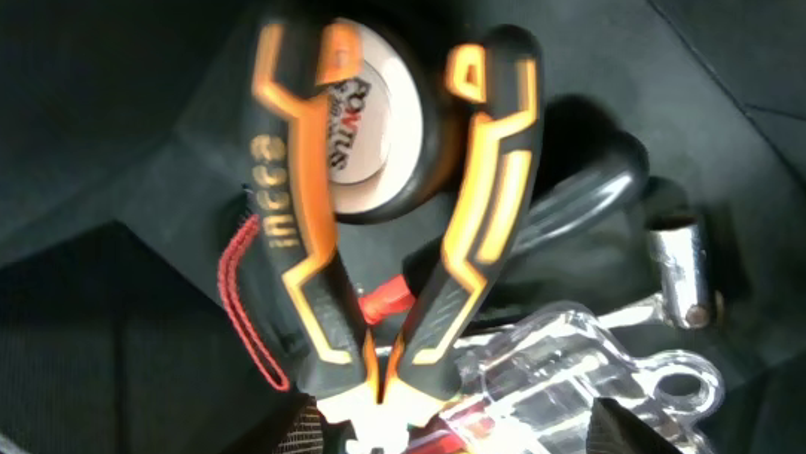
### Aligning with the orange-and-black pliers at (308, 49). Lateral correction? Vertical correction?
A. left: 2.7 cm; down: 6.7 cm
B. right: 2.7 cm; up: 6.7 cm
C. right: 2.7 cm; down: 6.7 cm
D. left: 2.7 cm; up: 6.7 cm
D

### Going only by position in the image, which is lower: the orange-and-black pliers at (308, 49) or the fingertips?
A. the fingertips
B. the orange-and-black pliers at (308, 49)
A

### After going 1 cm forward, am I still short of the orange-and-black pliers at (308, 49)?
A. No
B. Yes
B

